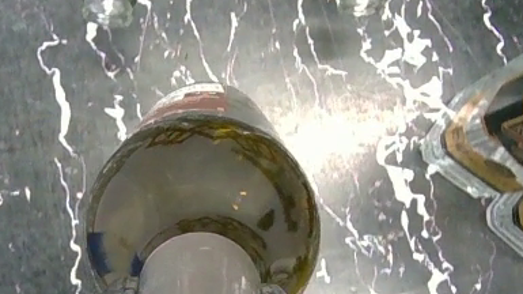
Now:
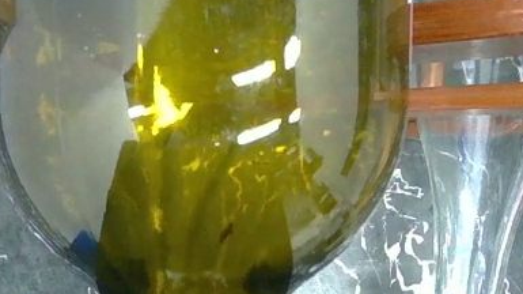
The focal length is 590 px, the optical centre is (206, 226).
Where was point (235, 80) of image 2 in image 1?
out of view
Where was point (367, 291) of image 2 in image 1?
[308, 4]
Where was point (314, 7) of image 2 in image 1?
out of view
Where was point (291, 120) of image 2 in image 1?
out of view
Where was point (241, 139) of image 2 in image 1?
out of view
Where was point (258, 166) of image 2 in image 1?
out of view
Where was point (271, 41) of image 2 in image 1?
out of view
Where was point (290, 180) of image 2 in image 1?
out of view
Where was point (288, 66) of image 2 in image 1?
out of view
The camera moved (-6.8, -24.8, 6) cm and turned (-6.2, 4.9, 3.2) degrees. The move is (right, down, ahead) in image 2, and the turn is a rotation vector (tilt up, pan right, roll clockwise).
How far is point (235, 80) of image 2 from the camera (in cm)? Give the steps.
In image 1: out of view, so can't triangulate
Estimated depth ~ 8.2 cm
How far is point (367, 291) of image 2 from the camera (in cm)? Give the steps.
In image 1: (308, 4)
Lens distortion: small
Corrected for the turn = (308, 4) rotated by (6.2, -4.9, -3.2) degrees = (246, -74)
Disparity in y = -74 - 291 = -365 px
Pixels from centre = -74 - 226 = -300 px
Depth = (focal length * move down - pixels from centre * move ahead) / disparity = (590 * (-24.8) - (-300) * 6) / (-365) = (-14632 - (-1800)) / (-365) = -12832 / (-365) = 35.2 cm
